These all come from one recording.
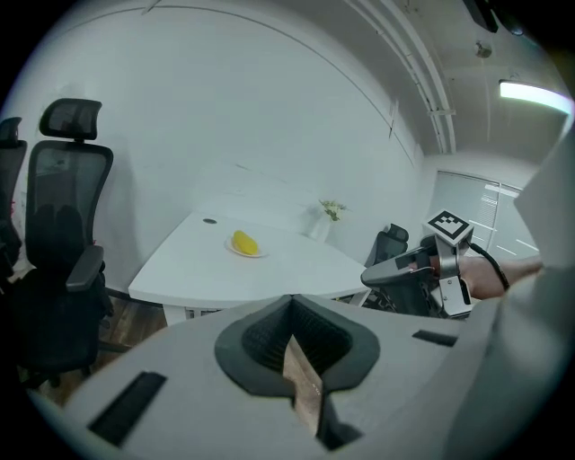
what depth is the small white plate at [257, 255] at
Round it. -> Around 45 centimeters.
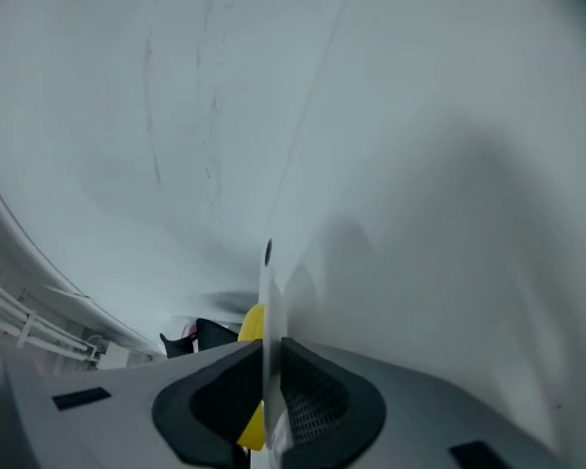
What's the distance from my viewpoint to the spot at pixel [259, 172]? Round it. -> Around 41 centimeters.
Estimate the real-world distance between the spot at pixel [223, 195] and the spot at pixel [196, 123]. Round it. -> Around 19 centimeters.
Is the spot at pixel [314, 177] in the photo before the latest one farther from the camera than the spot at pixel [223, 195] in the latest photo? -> Yes.
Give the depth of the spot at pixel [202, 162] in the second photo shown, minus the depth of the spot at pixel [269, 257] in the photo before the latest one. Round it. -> -10 centimeters.
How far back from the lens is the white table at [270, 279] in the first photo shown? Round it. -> Around 35 centimeters.
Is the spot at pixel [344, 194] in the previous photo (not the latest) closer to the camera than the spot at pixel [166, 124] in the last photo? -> No.
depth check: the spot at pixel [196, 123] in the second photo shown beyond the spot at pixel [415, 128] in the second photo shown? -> Yes.
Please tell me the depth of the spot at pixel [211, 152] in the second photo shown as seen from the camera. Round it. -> Around 36 centimeters.
